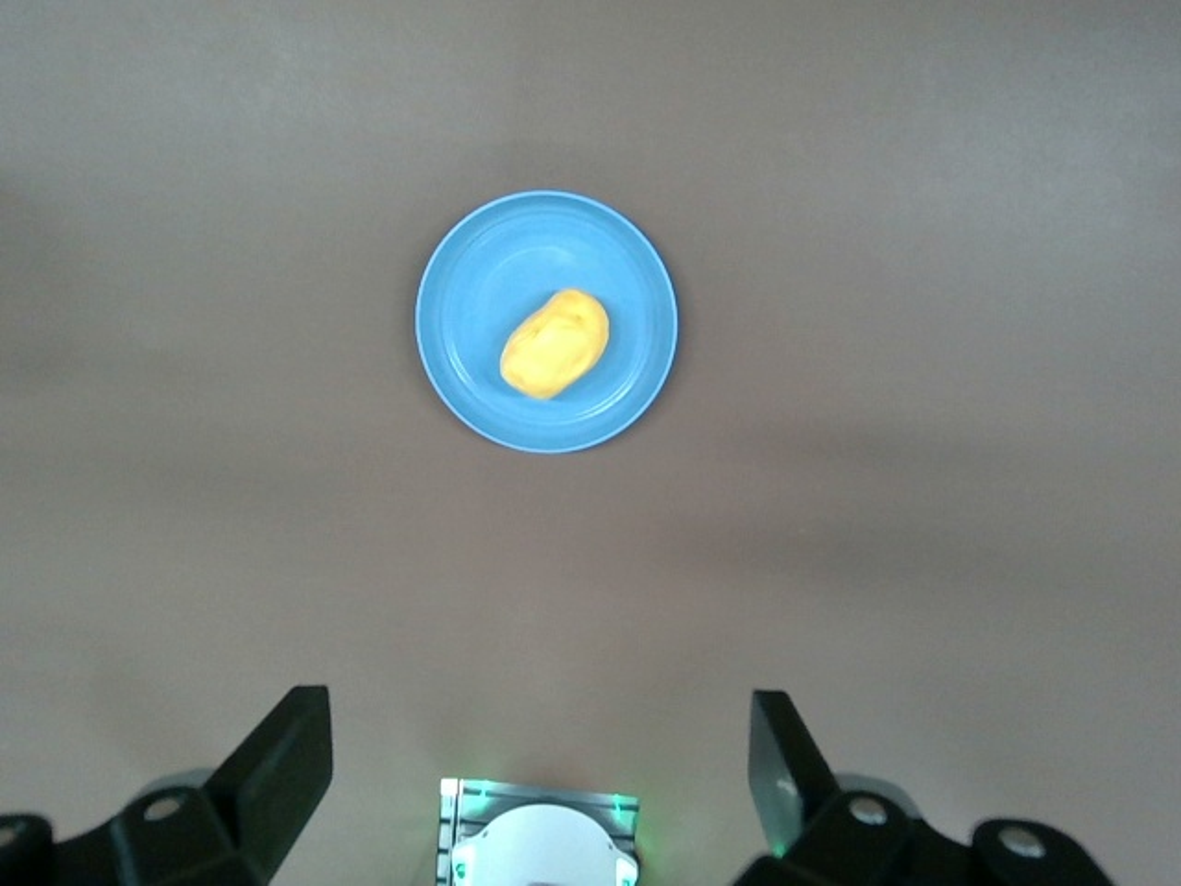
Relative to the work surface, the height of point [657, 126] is 0.0 centimeters.
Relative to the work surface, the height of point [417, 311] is 2.4 centimeters.
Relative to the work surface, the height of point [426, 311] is 1.9 centimeters.
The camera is 56.8 centimeters above the work surface.
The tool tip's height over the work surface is 42.7 centimeters.
